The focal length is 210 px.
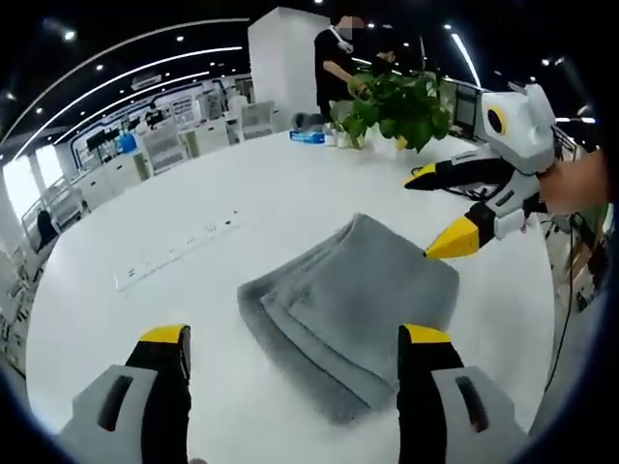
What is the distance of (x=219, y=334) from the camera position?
0.625ft

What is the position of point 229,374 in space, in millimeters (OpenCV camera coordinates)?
(-71, 133, 156)

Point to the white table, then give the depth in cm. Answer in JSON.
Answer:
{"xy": [222, 203], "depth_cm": 41.0}

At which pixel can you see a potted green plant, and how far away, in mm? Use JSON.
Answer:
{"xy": [392, 98], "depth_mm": 422}

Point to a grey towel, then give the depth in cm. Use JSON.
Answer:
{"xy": [353, 309], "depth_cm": 18.1}

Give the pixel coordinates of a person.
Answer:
[338,58]

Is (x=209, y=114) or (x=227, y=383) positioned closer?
(x=227, y=383)

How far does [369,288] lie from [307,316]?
2.72 inches

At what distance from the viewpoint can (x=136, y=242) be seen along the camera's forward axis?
324 millimetres

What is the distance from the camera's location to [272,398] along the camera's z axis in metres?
0.139

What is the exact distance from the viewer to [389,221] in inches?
13.02

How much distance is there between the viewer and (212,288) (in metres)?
0.241

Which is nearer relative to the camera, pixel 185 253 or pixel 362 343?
pixel 362 343

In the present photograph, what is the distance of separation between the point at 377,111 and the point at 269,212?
409 mm

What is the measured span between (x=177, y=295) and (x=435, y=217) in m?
0.449

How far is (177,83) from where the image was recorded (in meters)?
3.763

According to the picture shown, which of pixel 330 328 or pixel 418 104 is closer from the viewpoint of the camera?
pixel 330 328

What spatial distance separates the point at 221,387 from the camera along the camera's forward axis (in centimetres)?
14.5

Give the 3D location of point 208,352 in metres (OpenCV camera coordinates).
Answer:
(-0.099, 0.121, 0.173)

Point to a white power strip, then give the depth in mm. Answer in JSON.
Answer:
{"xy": [178, 252], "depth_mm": 296}

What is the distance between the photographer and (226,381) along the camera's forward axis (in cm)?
15.0

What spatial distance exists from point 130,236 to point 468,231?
22.28 inches
